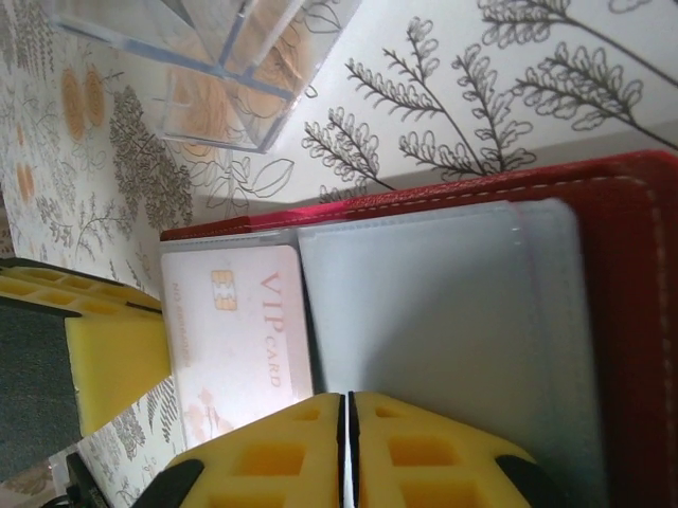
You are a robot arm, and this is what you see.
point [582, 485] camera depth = 6.5 cm.
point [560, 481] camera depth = 6.7 cm.
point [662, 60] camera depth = 5.3 cm.
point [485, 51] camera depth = 6.9 cm.
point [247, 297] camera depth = 11.2 cm.
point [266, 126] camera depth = 11.3 cm.
